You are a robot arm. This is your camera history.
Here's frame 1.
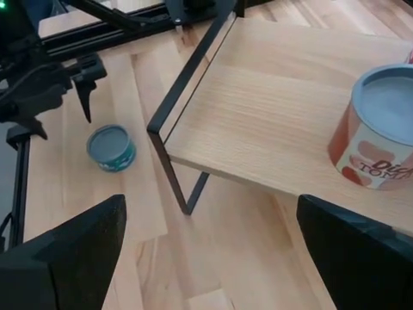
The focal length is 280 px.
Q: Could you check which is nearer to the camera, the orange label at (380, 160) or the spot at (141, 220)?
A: The orange label at (380, 160)
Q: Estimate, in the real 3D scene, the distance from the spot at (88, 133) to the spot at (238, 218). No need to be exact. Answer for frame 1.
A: About 0.28 meters
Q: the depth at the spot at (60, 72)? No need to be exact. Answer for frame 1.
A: About 0.33 meters
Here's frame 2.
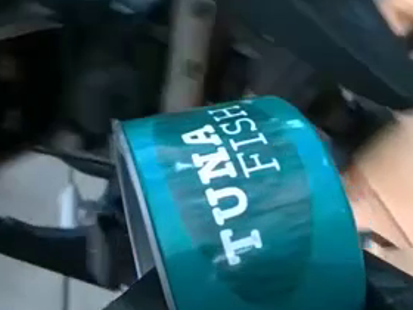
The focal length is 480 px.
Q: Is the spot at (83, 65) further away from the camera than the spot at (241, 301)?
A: Yes
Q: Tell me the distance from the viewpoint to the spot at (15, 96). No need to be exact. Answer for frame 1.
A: About 0.31 meters
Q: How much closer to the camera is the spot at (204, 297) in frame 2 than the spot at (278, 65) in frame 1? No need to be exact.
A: 0.21 meters
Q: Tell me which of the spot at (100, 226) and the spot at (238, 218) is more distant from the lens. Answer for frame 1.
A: The spot at (238, 218)
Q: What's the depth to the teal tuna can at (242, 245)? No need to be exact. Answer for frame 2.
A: About 0.08 meters
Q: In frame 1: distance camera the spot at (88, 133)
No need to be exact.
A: About 0.45 meters
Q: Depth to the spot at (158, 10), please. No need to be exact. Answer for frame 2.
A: About 0.16 meters
